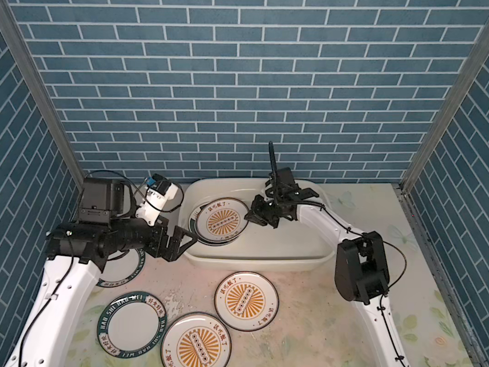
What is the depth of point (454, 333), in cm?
89.7
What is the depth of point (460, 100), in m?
0.984
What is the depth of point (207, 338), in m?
0.878
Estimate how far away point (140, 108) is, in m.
1.029
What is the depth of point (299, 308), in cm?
93.8
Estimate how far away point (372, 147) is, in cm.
115.1
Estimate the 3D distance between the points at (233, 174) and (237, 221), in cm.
23.5
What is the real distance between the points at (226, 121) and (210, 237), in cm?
37.0
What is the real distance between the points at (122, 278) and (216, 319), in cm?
30.5
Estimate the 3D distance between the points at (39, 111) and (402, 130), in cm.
112.5
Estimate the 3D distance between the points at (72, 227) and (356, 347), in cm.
74.0
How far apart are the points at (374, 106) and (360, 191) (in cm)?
32.5
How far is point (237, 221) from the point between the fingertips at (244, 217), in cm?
2.9
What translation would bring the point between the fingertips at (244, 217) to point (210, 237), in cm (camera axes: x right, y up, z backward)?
-10.9, -6.3, 2.1
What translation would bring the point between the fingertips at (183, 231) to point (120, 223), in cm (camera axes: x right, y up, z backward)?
-9.2, 2.1, 13.0
